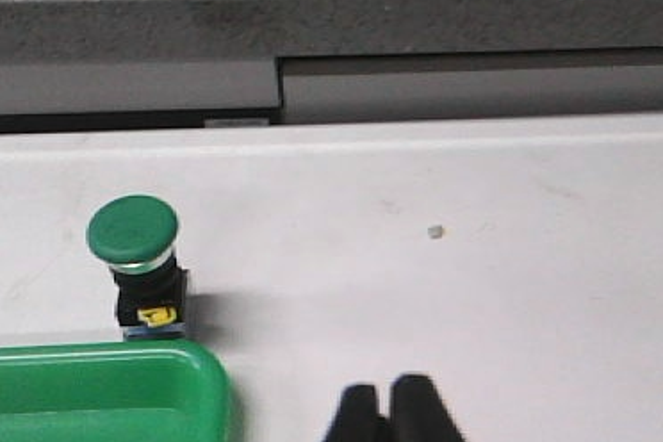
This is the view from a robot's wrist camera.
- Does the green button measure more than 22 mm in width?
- yes
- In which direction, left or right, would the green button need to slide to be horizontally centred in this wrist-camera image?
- right
